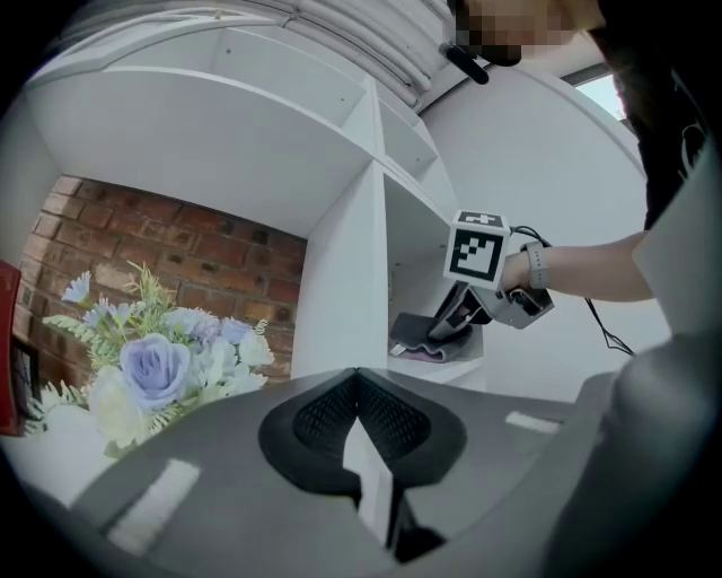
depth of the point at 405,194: 22 centimeters
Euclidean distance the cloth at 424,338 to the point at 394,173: 26 centimeters
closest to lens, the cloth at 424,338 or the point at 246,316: the cloth at 424,338
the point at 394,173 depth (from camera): 21 centimeters
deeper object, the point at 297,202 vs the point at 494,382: the point at 494,382
